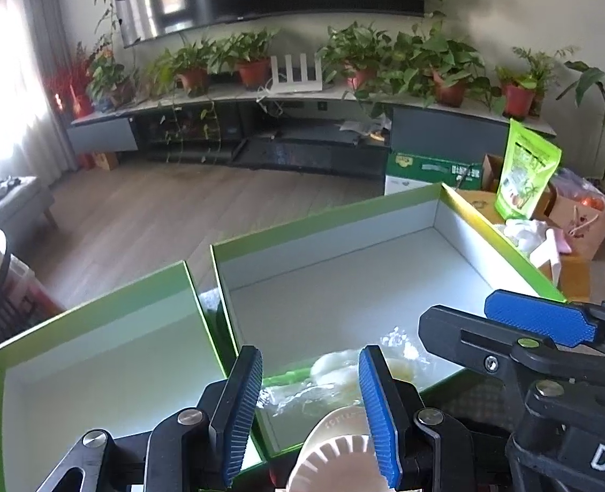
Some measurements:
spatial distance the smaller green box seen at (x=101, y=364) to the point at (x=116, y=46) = 204.9 centimeters
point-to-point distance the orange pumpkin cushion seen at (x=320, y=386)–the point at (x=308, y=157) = not in the image
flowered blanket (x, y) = not in the image
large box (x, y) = (x=369, y=295)
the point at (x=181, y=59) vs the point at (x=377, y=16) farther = the point at (x=181, y=59)
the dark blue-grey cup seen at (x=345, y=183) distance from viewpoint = not in the image
